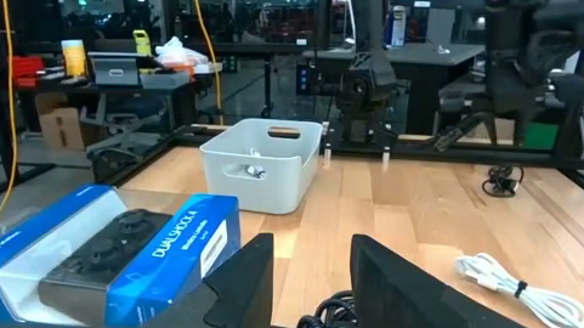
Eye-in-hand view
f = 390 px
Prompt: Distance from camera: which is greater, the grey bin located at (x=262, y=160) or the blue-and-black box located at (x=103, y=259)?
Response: grey bin

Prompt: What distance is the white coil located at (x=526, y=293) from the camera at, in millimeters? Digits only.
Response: 364

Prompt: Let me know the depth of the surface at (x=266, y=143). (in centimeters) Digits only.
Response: 68.8

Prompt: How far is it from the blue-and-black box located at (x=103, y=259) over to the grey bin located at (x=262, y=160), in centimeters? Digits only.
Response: 22.9

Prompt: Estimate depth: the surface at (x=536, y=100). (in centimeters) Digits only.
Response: 53.9

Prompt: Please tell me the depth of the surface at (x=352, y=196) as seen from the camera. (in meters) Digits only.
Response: 0.605

